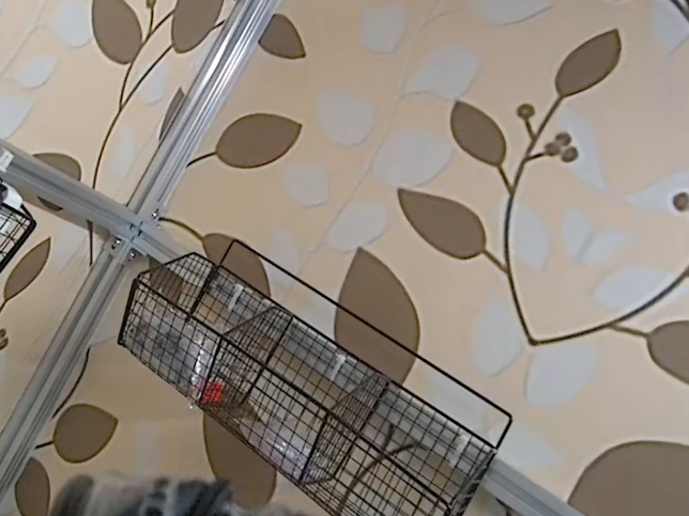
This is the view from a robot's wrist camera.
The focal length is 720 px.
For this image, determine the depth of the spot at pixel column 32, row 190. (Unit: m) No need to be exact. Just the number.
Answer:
0.72
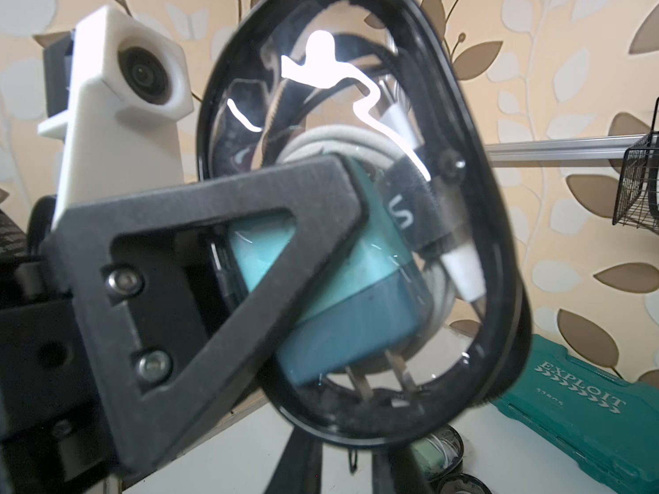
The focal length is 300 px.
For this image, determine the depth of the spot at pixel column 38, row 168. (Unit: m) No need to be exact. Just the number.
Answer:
0.41
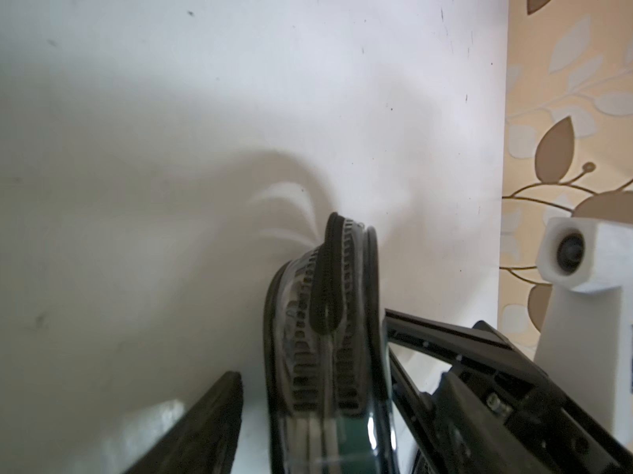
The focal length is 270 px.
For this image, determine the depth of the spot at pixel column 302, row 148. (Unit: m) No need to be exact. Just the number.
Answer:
0.11
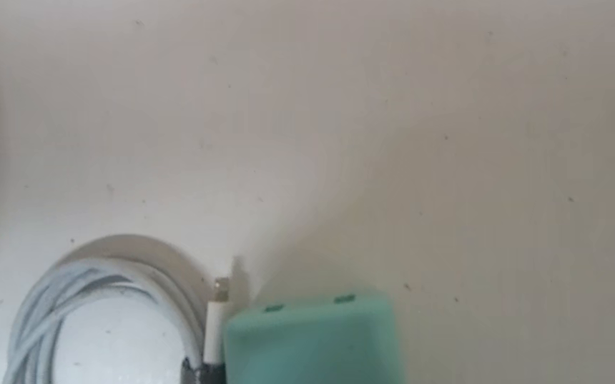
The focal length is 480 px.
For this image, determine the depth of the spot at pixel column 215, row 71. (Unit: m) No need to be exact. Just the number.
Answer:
0.14
